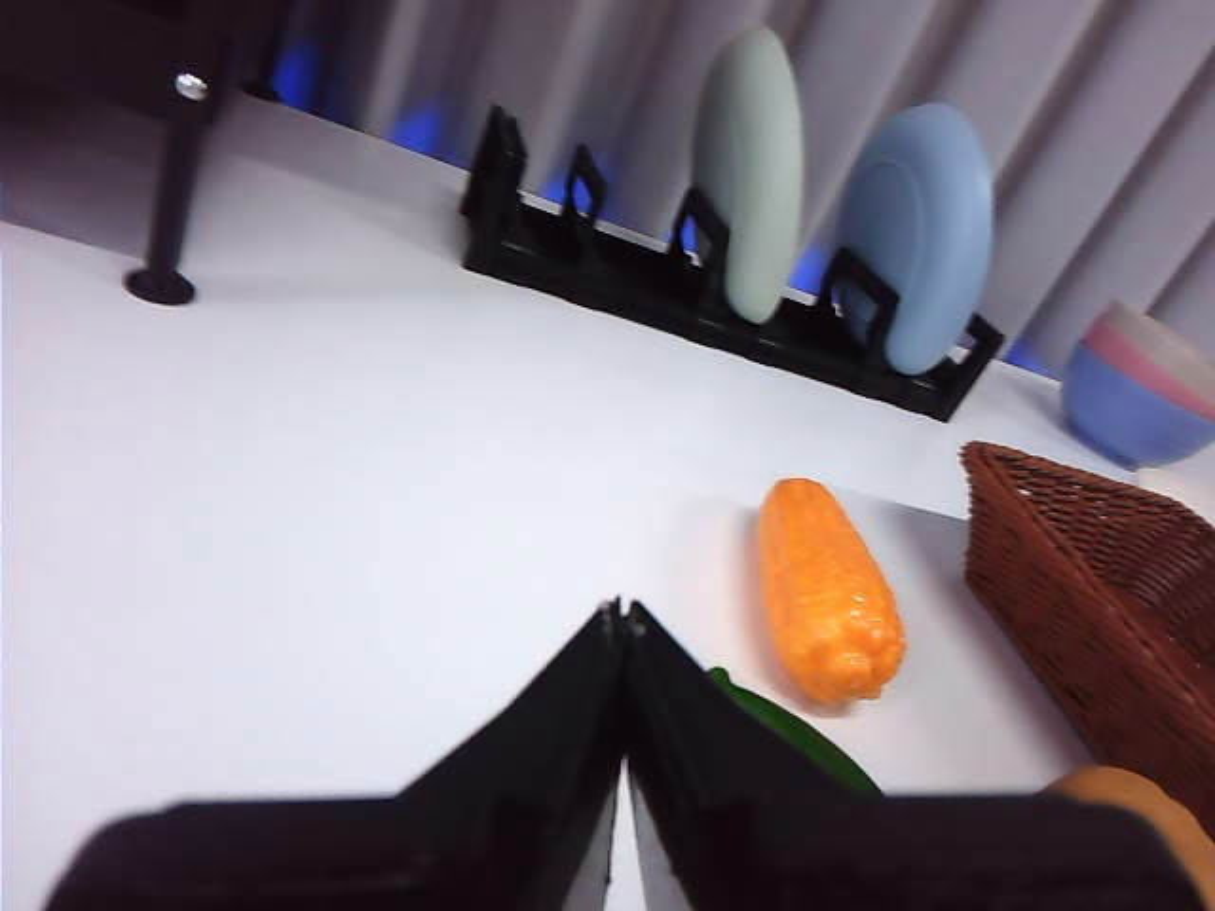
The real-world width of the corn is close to 0.048 m.
